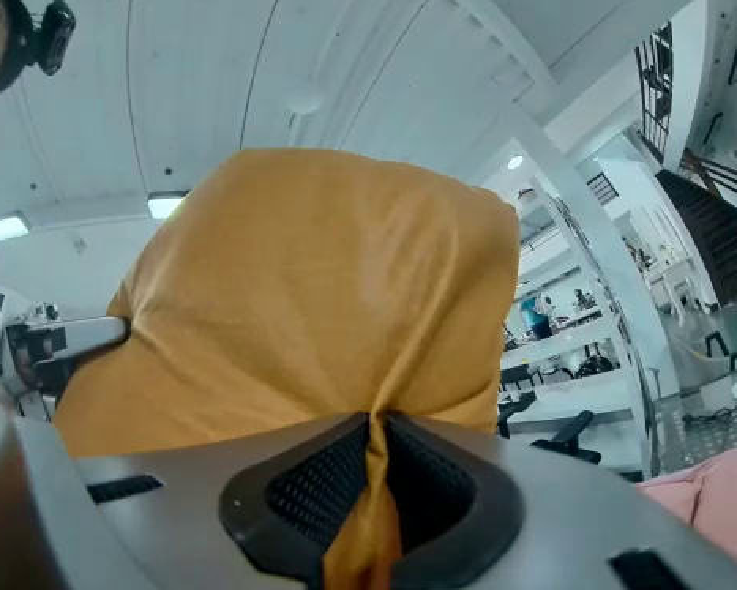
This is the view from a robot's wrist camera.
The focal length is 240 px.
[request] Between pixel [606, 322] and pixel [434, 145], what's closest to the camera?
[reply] Looks like pixel [606, 322].
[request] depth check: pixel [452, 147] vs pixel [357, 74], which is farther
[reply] pixel [452, 147]
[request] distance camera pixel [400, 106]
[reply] Estimated at 1.5 metres.
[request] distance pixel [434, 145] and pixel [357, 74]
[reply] Around 1.0 metres.
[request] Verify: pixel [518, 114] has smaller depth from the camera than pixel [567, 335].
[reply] no
